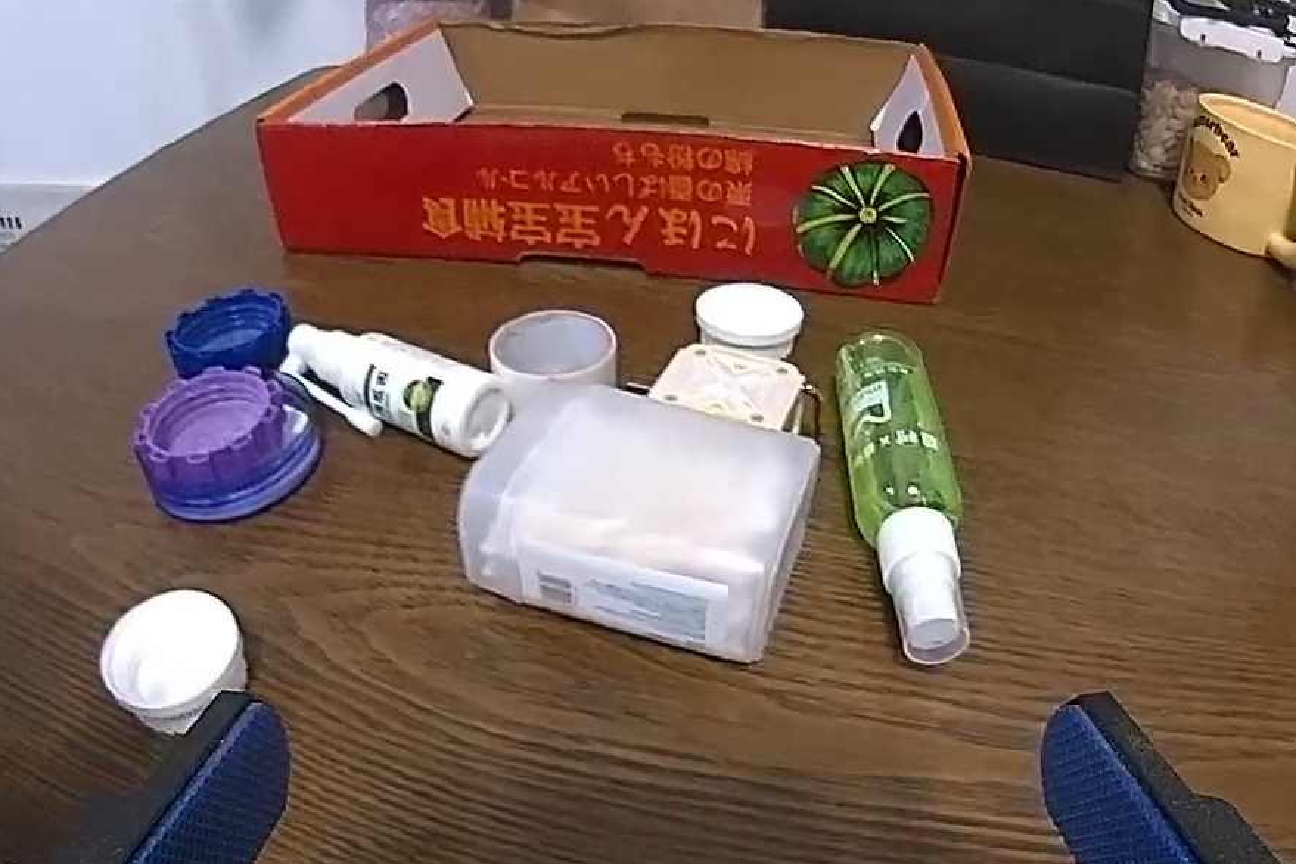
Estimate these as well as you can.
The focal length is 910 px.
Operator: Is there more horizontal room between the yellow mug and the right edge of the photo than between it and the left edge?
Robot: no
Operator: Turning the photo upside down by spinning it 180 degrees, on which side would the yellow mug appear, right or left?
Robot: left
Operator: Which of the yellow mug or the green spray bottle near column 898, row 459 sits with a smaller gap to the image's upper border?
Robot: the yellow mug
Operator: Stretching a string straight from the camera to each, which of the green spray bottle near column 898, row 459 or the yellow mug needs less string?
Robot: the green spray bottle
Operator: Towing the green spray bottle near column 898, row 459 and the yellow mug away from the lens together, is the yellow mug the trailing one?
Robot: no
